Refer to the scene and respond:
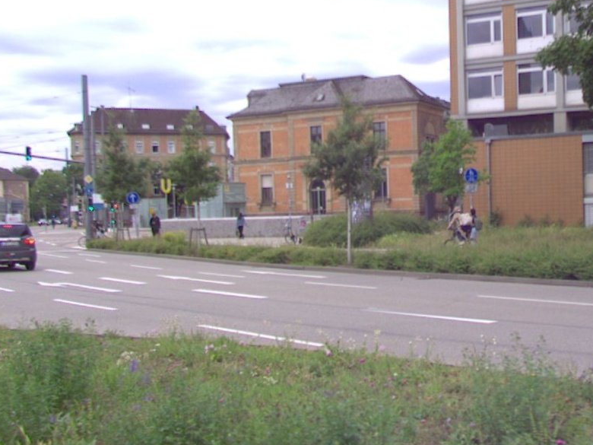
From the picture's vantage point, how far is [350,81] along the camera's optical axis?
7221 centimetres

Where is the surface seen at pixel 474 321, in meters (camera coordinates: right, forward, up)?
(2.76, 11.50, -1.50)

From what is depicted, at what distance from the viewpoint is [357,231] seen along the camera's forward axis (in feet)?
110

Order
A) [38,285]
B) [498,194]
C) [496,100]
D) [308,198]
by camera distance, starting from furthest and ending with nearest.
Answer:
1. [308,198]
2. [496,100]
3. [498,194]
4. [38,285]

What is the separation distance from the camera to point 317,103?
70.8 meters

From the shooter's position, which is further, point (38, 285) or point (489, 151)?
point (489, 151)

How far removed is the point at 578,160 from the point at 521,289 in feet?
65.5

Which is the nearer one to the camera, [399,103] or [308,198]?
[399,103]

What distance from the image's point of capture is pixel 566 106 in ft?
154

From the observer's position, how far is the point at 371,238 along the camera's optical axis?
33.0 meters

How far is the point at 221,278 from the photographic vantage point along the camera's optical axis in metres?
24.0

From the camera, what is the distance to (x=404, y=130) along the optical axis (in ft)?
217

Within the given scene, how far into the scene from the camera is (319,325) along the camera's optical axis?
1163cm

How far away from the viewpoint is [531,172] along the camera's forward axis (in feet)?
118

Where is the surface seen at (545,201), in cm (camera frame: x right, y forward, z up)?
(1215, 3568, 104)

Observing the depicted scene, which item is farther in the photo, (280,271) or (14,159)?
(14,159)

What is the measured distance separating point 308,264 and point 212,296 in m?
8.25

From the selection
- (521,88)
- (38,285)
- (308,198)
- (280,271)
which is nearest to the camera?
(38,285)

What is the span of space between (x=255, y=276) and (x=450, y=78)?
30.8m

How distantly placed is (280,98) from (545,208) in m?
43.7

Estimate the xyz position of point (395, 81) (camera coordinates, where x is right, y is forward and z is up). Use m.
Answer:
(9.24, 69.35, 12.66)

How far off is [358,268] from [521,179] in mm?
16332

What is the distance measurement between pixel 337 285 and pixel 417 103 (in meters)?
47.3
